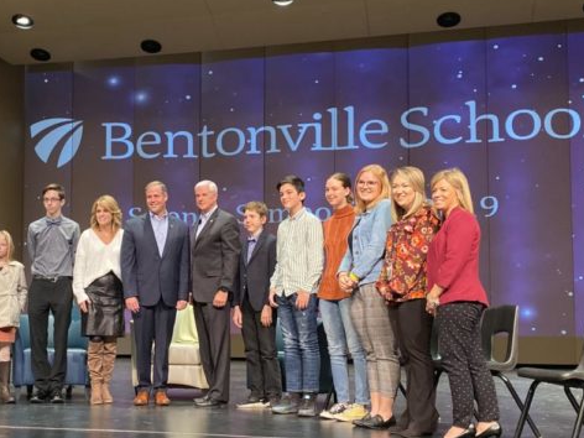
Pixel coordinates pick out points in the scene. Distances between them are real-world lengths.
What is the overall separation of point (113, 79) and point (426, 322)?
846 centimetres

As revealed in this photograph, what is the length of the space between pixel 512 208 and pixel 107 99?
5864 mm

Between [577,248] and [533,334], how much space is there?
121cm

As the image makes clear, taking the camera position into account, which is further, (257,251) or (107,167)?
(107,167)

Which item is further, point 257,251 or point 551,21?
point 551,21

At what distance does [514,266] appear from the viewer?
387 inches

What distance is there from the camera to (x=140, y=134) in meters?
10.7

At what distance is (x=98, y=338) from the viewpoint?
4.70m

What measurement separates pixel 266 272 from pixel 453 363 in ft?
5.44

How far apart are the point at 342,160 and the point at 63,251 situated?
5991mm

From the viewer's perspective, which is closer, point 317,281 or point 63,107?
point 317,281

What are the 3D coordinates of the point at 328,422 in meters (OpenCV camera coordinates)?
(0.19, 1.09, 3.94)

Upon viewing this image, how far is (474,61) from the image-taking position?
1030 centimetres

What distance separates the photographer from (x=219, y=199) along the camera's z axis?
1025 cm

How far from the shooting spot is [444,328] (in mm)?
3343

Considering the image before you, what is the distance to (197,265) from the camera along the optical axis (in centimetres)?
466

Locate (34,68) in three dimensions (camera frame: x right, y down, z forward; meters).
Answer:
(-3.97, -2.32, 11.12)

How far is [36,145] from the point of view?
10938 millimetres

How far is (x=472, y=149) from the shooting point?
10052mm

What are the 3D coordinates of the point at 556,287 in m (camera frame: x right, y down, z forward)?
(3.28, 0.88, 9.76)

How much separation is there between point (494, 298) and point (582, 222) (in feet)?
4.64
